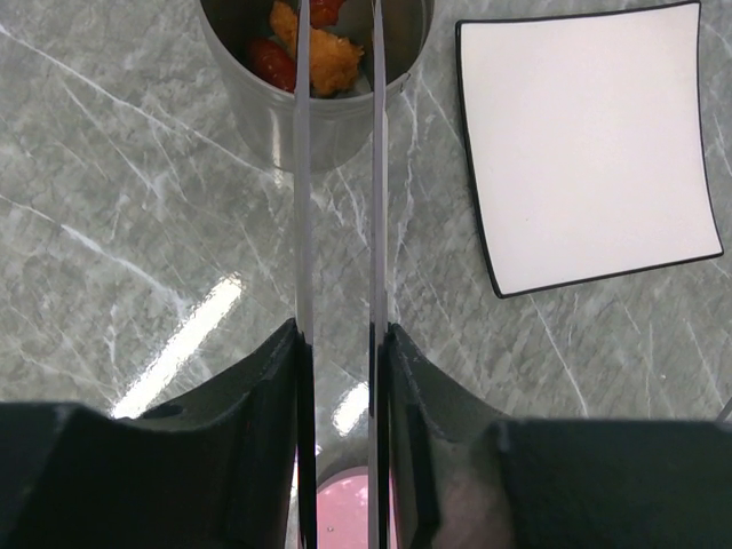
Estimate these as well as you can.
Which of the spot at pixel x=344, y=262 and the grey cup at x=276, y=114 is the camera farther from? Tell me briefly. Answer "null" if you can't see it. The spot at pixel x=344, y=262.
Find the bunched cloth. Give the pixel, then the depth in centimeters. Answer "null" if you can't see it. null
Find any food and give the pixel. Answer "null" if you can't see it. x=326, y=58
